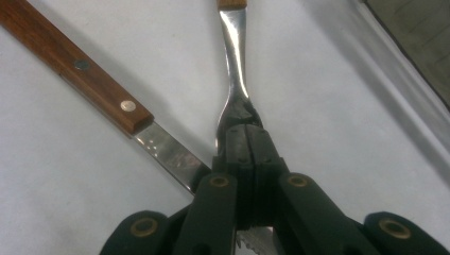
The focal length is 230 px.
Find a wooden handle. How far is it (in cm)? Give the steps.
Pixel: (22, 20)
Endpoints: (62, 75), (83, 52)
Apparent size = sqrt((83 - 62)^2 + (75 - 52)^2) = 31 px
Real size ≈ 1.1 cm
Distance = focal length * real size / apparent size = 230 * 1.1 / 31 = 8.2 cm
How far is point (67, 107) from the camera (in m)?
0.11
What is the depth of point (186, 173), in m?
0.09
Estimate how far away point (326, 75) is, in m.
0.12
